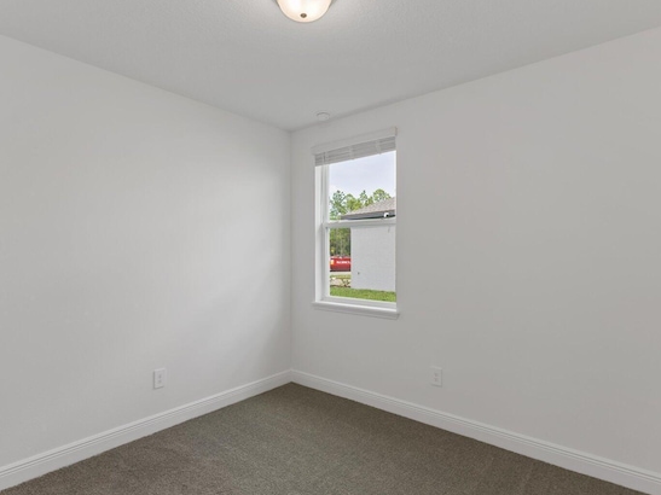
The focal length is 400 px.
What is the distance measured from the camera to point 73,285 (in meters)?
2.30

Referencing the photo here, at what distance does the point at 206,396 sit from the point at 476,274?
217cm

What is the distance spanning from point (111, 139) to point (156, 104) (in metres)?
0.43

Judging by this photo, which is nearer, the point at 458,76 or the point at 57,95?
the point at 57,95

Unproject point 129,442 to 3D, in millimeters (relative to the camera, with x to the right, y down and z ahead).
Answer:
(-1303, 1266, 2533)

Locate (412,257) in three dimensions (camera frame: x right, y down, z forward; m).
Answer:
(0.60, 0.08, 3.02)

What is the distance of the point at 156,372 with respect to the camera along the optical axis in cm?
271

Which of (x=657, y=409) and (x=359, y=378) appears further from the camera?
(x=359, y=378)

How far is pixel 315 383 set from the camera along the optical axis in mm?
3597

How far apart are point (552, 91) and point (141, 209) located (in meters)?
2.65

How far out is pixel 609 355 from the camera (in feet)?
7.49

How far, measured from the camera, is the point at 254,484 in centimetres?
213

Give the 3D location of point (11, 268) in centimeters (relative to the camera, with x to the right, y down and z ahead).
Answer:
(-170, 11, 206)

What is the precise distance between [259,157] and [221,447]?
2.28 m

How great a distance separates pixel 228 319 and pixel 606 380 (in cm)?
252

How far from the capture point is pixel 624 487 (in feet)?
7.21

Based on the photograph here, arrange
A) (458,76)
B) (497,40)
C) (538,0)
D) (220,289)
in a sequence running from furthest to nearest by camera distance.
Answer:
1. (220,289)
2. (458,76)
3. (497,40)
4. (538,0)

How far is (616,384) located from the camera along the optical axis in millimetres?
2263

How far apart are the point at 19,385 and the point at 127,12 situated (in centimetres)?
200

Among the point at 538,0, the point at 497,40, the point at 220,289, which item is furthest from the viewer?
the point at 220,289

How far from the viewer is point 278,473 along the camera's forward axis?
2243mm

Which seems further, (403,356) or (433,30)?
(403,356)

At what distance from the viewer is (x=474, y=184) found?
9.00ft
